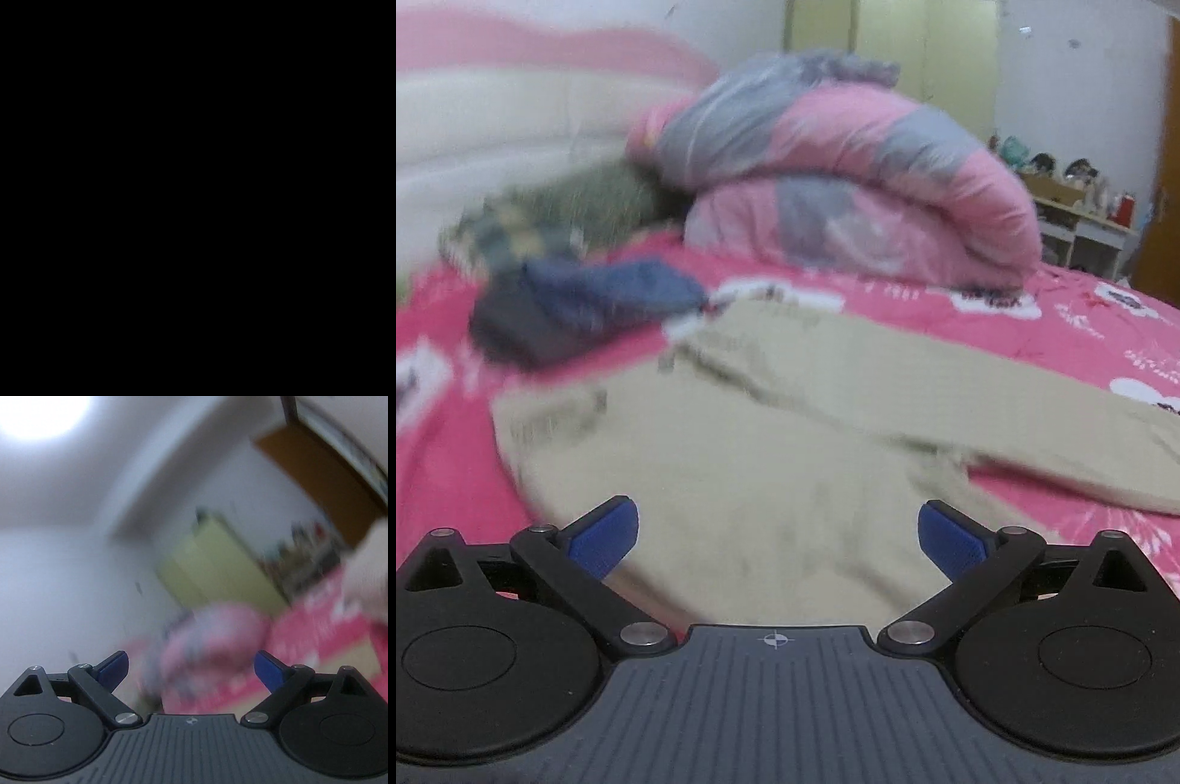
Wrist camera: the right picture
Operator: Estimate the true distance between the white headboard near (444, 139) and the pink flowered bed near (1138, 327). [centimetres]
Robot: Around 145.8 cm, point to point.
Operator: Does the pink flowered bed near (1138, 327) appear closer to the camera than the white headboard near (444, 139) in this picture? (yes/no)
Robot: No
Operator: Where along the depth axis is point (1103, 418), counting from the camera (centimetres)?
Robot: About 42.2 cm from the camera.
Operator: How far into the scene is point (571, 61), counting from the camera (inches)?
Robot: That's 30.7 in.
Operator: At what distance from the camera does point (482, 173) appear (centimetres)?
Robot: About 66.4 cm.
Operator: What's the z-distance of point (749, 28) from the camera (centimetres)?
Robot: 149.9 cm.
